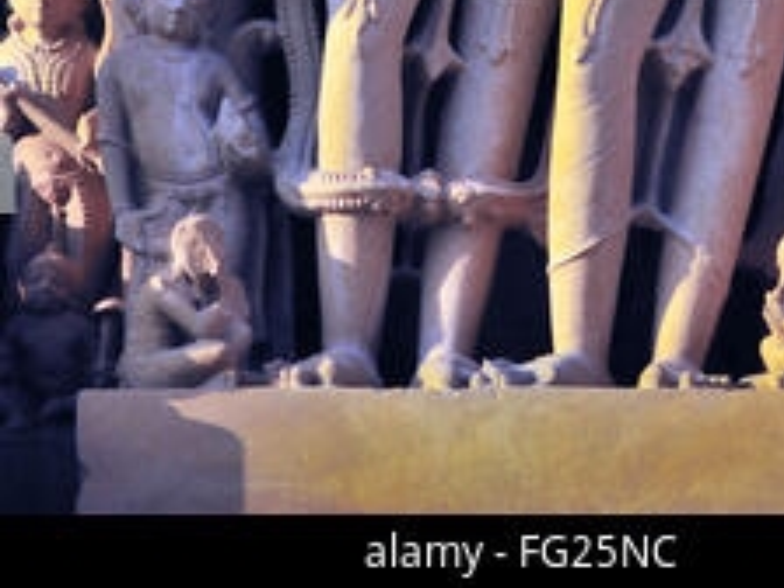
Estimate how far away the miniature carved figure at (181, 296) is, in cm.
1481.2
